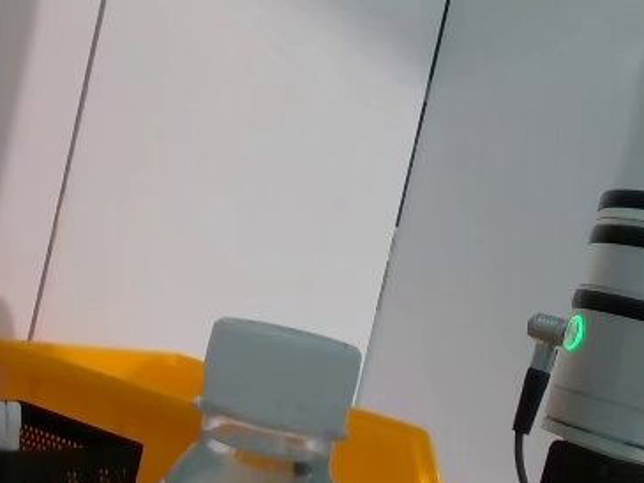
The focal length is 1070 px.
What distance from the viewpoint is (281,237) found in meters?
0.777

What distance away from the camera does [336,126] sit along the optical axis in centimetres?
81.2

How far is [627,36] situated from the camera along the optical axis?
2.825 ft

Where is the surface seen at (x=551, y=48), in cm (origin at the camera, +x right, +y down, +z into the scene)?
(18.8, -15.8, 88.5)

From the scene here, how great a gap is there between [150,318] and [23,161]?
0.480 feet

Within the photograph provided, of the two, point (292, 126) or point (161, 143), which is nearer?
point (161, 143)

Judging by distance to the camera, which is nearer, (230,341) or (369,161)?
(230,341)

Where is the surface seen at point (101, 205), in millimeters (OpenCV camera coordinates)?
(-125, -20, 617)

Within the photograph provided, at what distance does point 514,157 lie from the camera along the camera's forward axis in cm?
88.7

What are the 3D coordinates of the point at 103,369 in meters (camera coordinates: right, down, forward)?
(-0.122, 0.071, 0.599)

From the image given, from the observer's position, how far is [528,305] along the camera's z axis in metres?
0.868

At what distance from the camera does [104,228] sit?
2.043ft

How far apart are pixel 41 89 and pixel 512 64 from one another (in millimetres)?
455

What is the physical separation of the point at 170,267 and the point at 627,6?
0.437 metres

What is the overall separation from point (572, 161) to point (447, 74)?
0.441 ft

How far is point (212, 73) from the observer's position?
26.73 inches

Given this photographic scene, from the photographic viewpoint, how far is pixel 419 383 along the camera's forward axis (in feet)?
2.951

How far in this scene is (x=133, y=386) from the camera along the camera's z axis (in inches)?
19.15

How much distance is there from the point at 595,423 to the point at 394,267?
0.551 meters

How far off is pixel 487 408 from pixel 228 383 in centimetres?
68.8

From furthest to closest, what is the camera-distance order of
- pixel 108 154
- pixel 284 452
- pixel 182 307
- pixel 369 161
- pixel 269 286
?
pixel 369 161
pixel 269 286
pixel 182 307
pixel 108 154
pixel 284 452

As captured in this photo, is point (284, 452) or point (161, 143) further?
point (161, 143)

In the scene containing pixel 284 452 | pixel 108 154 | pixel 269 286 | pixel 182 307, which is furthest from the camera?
pixel 269 286
